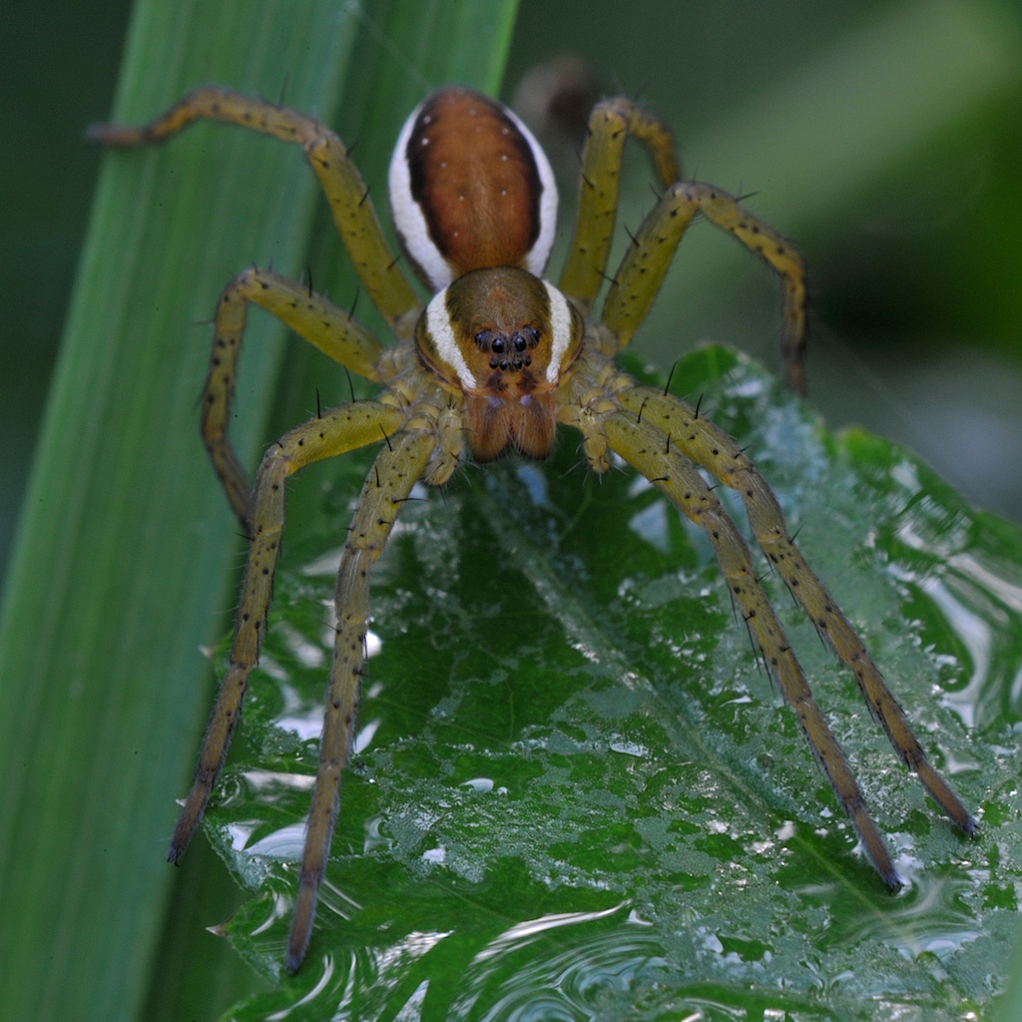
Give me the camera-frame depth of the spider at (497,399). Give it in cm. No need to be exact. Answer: 7 centimeters
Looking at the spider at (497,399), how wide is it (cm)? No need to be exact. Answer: 4 centimeters
